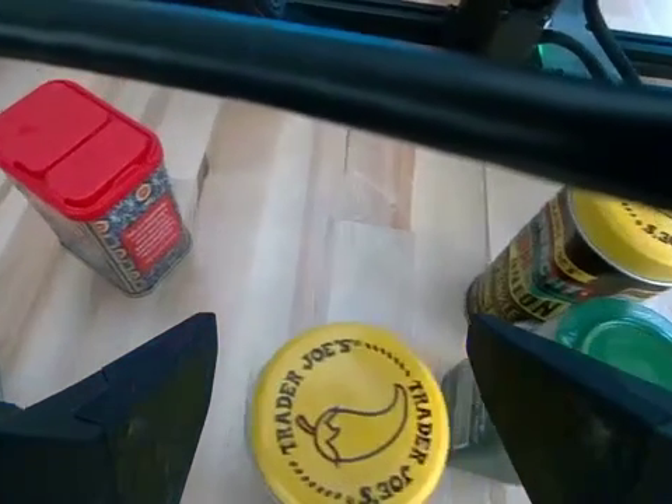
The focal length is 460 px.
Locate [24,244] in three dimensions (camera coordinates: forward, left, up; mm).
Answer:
(231, 169, 4)

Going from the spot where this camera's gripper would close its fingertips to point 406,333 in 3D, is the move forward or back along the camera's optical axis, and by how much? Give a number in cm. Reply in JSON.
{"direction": "forward", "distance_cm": 12.5}

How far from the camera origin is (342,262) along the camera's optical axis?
0.249 m

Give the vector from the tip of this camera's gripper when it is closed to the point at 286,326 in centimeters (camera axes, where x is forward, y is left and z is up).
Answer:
(11.8, 2.7, -1.9)

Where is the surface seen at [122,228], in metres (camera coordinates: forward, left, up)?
(0.177, 0.087, 0.009)

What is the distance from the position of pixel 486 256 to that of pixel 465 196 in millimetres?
41

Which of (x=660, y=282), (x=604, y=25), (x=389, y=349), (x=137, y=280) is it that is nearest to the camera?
(x=389, y=349)

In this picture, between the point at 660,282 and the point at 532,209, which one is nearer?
the point at 660,282

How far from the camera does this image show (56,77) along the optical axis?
289 millimetres

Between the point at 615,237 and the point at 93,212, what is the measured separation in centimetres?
17.8

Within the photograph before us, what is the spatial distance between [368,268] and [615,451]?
0.611 feet

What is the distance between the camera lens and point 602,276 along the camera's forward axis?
16.1 cm

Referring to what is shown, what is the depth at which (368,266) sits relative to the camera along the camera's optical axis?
0.250 metres

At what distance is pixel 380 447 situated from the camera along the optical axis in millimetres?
99

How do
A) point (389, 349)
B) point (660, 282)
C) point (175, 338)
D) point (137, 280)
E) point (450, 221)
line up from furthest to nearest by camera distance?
point (450, 221)
point (137, 280)
point (660, 282)
point (389, 349)
point (175, 338)

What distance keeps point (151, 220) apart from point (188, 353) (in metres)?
0.125

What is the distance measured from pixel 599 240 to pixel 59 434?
0.518 ft

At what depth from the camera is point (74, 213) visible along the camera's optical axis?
0.519 feet

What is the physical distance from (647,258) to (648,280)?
10 millimetres

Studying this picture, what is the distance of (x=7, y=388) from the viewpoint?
197 millimetres

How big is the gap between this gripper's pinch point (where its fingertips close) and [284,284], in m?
0.132

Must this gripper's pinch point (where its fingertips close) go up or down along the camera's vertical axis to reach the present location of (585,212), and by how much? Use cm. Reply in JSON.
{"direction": "up", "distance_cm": 3.2}

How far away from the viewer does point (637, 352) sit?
126 millimetres

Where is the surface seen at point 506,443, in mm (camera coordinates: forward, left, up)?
(92, -34, -38)

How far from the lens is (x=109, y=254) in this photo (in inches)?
7.33

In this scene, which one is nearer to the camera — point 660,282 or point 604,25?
point 660,282

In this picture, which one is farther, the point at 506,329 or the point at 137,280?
the point at 137,280
